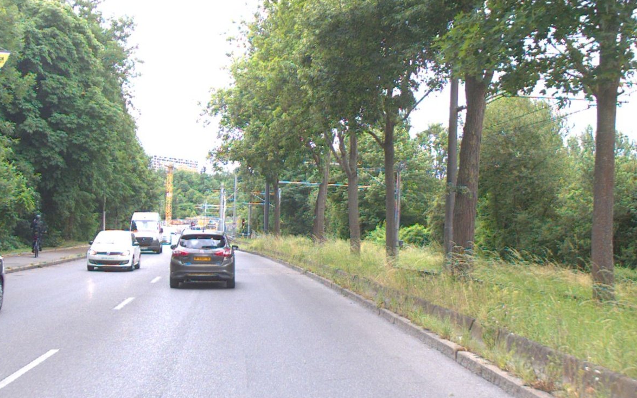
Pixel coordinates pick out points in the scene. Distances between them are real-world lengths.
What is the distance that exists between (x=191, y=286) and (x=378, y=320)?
992 cm

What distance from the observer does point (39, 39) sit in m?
48.3

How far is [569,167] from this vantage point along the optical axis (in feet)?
166

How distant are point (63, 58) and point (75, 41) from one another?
143cm

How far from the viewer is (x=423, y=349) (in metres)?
11.6

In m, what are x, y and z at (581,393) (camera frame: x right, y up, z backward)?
(2.15, -1.53, -7.24)

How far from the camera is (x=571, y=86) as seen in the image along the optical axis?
15969 millimetres

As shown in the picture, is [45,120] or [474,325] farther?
[45,120]

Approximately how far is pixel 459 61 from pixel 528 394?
7272 millimetres

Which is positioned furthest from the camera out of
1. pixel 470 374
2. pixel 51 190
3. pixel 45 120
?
pixel 51 190

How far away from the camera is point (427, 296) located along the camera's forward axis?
1579 cm

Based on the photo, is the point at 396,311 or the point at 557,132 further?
the point at 557,132

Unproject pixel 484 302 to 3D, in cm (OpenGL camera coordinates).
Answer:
(236, -141, -1254)

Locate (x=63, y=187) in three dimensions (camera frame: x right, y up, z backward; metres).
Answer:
(-14.67, 0.63, -49.80)

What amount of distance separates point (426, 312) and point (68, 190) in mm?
39109

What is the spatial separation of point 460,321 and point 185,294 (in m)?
9.72

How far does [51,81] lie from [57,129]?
8.54 ft

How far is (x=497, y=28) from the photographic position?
12.8 meters

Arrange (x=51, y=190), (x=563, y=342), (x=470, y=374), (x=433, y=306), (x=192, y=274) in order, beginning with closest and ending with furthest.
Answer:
1. (x=563, y=342)
2. (x=470, y=374)
3. (x=433, y=306)
4. (x=192, y=274)
5. (x=51, y=190)

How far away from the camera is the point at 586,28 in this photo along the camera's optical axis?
12758mm

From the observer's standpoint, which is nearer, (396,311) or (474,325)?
(474,325)

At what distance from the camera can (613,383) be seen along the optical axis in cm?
692

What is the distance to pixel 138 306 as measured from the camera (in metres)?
17.2
